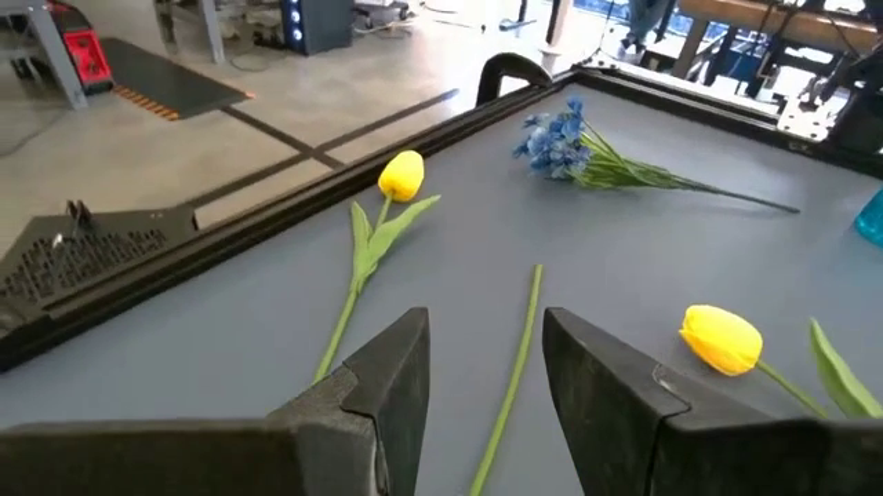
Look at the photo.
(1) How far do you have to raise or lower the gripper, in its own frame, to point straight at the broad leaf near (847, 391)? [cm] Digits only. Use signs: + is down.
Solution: 9.9
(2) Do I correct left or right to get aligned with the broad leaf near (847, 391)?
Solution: right
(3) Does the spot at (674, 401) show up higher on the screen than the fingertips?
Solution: no
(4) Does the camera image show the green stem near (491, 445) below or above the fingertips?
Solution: below
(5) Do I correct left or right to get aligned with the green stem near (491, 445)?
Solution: right
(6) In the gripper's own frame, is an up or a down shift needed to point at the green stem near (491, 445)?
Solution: down
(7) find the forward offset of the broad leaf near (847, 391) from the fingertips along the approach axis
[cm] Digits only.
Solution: 10.6
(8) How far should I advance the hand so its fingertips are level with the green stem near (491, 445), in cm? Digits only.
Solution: 8.4
